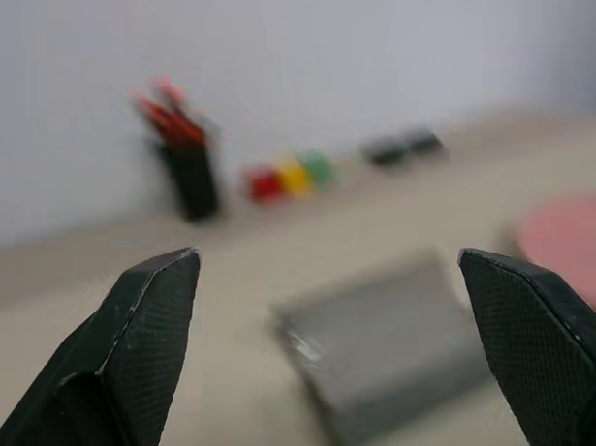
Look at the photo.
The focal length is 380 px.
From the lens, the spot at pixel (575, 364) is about 0.06 m away.
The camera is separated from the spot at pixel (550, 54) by 0.80 m.
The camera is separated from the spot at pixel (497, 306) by 0.08 m.
